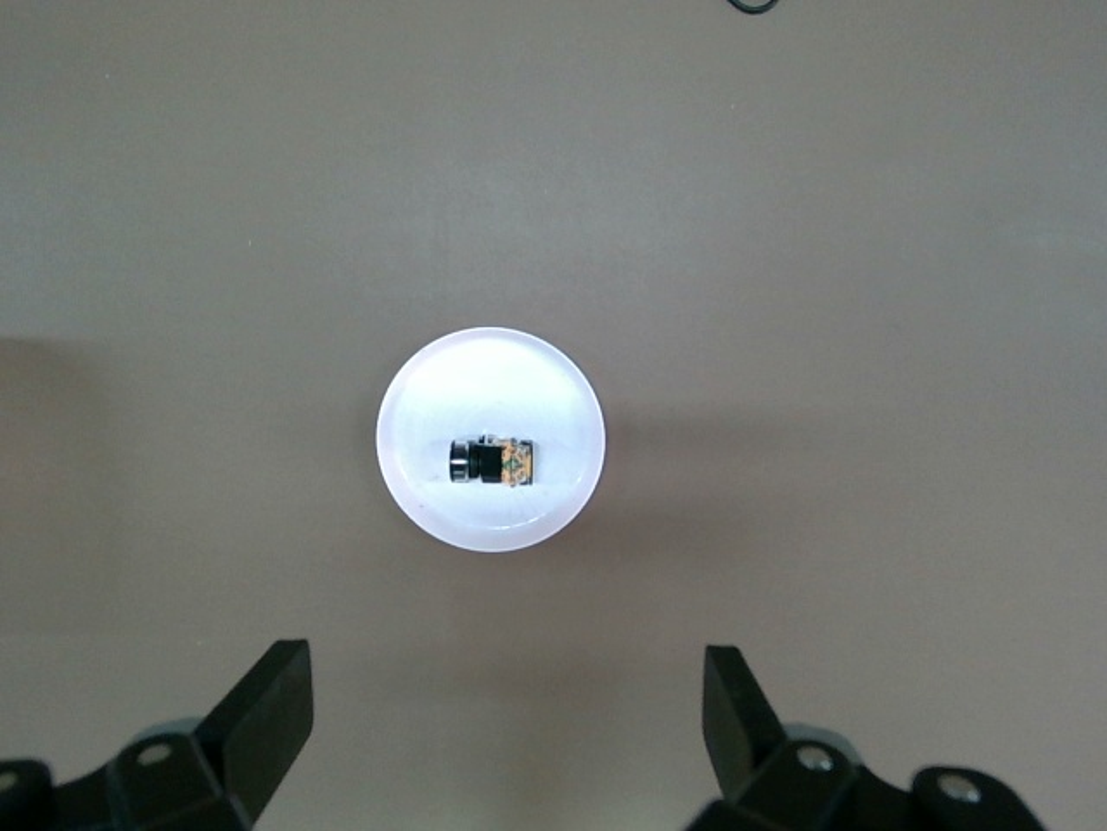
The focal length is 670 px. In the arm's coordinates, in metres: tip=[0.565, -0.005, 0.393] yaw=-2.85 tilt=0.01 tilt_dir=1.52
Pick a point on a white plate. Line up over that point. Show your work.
White plate: at (497, 381)
Spot straight below the gripper: (542, 429)
Error right in the picture: about -0.036 m
Error up in the picture: about 0.039 m
Picture right, in the arm's axes = (cos(yaw), sin(yaw)) = (cos(-2.85), sin(-2.85)) = (-0.958, -0.287)
Picture up, in the arm's axes = (-sin(yaw), cos(yaw)) = (0.287, -0.958)
Move = error right * picture right + error up * picture up = -0.036 * (-0.958, -0.287) + 0.039 * (0.287, -0.958) = (0.046, -0.027) m
New position = tip + move = (0.565, -0.005) + (0.046, -0.027) = (0.611, -0.032) m
Distance to move = sqrt(0.046^2 + (-0.027)^2) = 0.053 m
Lined up before moving (within 0.02 m)? 0.053 >= 0.02, so no
